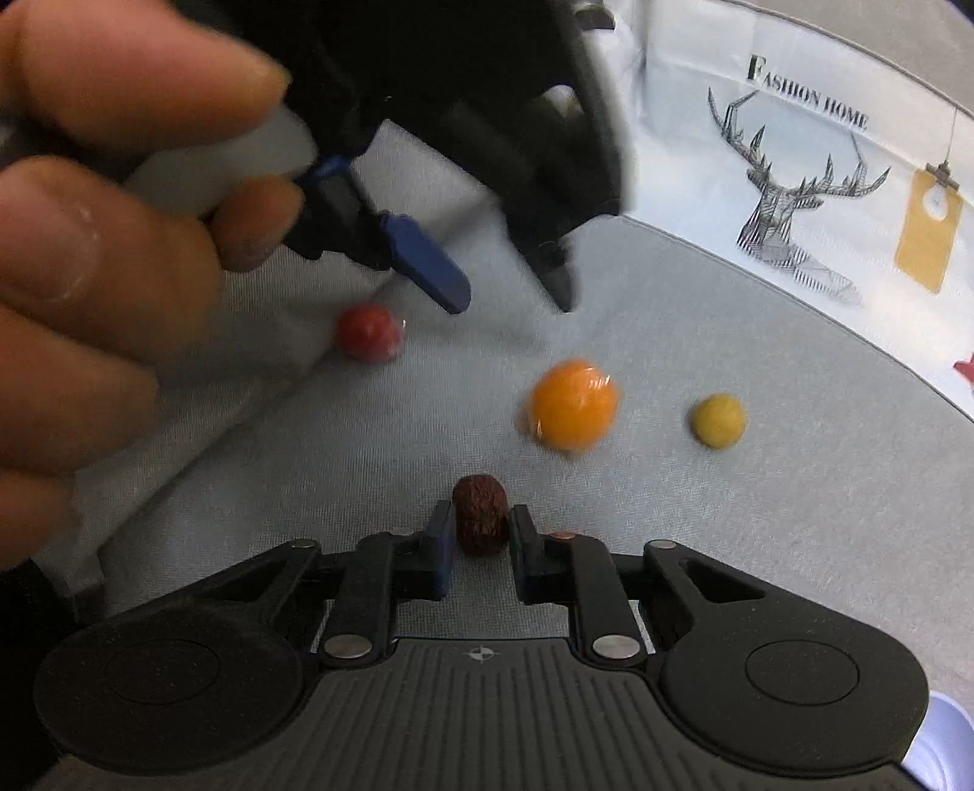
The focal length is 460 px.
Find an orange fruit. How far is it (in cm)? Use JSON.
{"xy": [573, 407], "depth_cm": 18.3}
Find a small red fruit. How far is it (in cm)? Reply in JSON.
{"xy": [370, 333], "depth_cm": 23.0}
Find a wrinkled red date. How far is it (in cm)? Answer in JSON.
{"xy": [481, 506], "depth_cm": 14.5}
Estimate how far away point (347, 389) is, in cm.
23.2
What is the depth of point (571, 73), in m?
0.068
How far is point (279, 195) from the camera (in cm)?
6.8
